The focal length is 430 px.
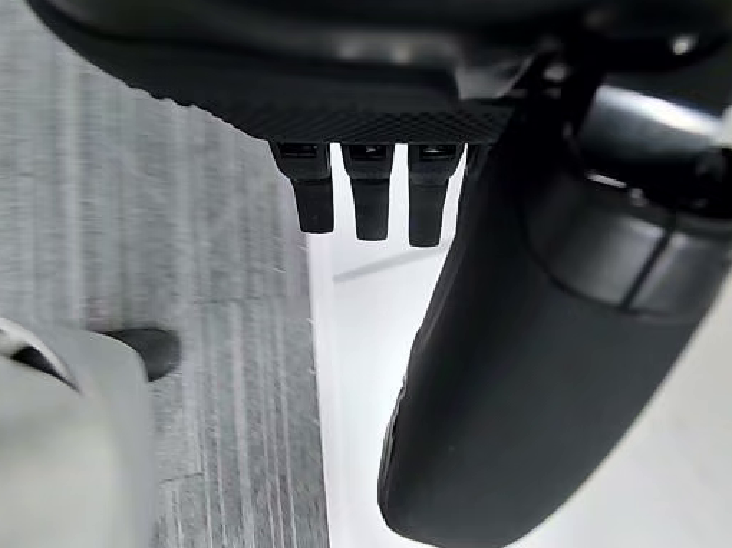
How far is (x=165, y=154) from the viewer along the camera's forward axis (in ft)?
1.884

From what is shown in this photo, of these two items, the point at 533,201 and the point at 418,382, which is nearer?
the point at 533,201

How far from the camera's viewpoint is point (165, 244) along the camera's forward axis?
0.567m

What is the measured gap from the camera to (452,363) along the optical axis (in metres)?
0.060

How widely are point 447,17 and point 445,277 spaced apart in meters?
0.033

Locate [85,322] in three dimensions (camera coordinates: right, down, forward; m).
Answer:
(-0.329, 0.056, 0.531)

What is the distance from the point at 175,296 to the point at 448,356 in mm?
565

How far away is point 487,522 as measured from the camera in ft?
0.257

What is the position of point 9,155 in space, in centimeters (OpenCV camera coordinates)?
(-40.9, -13.7, 52.0)

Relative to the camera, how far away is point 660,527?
0.161 m

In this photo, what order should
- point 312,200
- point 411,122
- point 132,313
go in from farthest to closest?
point 132,313 > point 312,200 > point 411,122

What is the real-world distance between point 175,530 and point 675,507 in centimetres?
57.1

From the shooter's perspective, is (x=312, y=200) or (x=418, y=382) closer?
(x=418, y=382)

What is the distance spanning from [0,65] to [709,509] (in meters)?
0.743

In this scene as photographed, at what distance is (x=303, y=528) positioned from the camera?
596 millimetres

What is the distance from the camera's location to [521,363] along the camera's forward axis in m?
0.054

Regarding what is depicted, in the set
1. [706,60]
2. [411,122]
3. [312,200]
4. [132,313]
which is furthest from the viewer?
[132,313]

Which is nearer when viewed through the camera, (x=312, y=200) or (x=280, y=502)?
(x=312, y=200)

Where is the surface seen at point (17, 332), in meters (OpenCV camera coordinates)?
(-0.140, 0.023, 0.183)

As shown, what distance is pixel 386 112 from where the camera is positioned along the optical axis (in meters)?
0.065

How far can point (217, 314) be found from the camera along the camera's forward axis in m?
0.581

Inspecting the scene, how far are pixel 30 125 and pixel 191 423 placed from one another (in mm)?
404

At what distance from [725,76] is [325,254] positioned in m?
0.515
